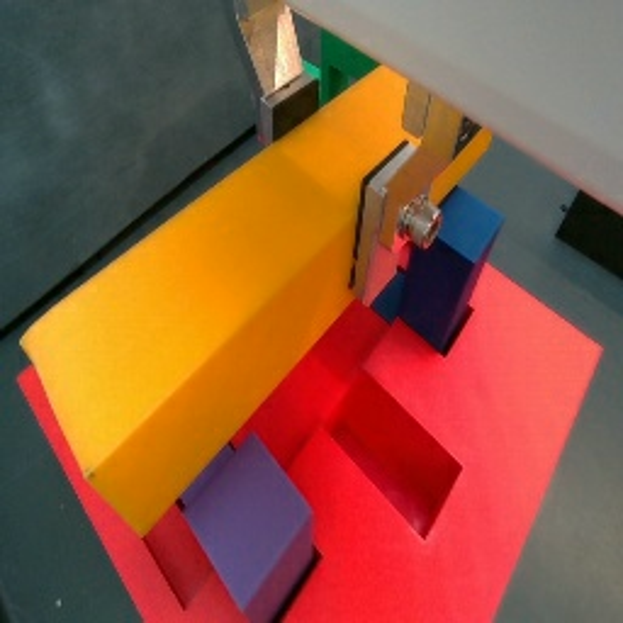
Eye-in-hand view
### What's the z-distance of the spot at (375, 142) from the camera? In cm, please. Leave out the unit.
13.1

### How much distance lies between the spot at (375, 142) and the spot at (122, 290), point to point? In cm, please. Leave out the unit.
8.8

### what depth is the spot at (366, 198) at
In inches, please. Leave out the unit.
4.2

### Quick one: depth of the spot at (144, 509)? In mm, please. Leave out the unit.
98

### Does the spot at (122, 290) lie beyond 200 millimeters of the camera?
No

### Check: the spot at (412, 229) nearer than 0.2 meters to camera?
Yes

